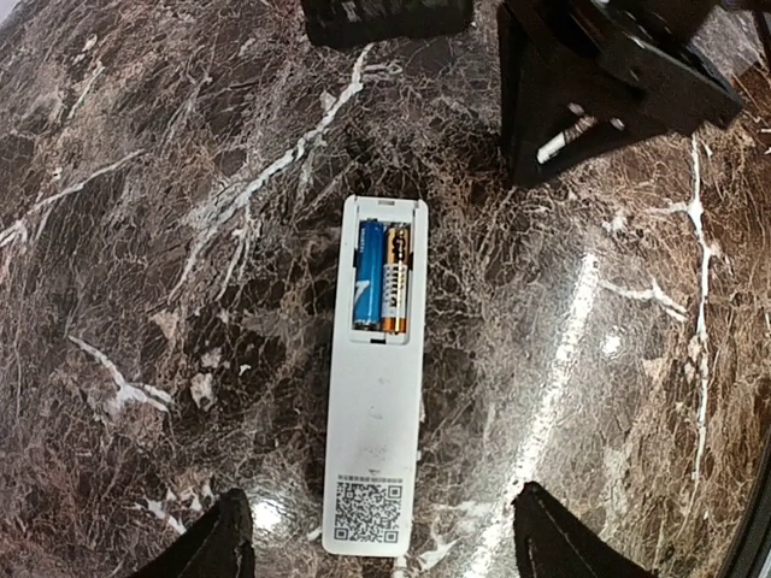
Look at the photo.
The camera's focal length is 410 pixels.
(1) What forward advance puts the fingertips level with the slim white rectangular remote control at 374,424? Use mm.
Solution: 56mm
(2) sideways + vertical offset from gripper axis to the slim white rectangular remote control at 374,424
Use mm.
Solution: 3mm left; 21mm down
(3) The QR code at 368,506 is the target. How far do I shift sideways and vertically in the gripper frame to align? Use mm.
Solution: 5mm left; 49mm down
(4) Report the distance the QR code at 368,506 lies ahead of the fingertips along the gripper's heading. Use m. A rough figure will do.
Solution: 0.04m
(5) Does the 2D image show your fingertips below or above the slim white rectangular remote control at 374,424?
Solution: below
